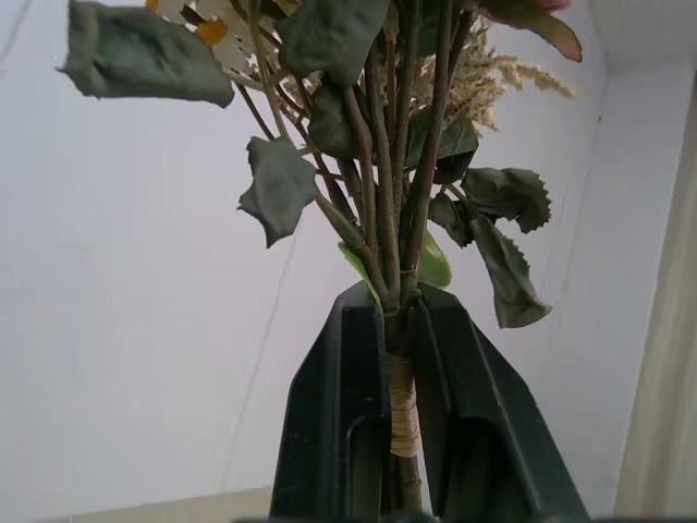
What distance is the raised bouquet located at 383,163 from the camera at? 0.092 m.
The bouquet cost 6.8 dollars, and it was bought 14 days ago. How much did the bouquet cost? The bouquet cost 6.8 dollars.
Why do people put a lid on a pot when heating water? A lid keeps the heat in, so the water boils faster.
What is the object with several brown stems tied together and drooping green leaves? It is a bouquet of flowers, which looks artificial.
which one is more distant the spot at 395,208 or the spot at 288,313 The spot at 288,313.
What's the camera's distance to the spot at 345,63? 0.084 m.
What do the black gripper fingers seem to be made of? Probably plastic
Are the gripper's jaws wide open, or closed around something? Closed around something
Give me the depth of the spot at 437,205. 0.116 m.
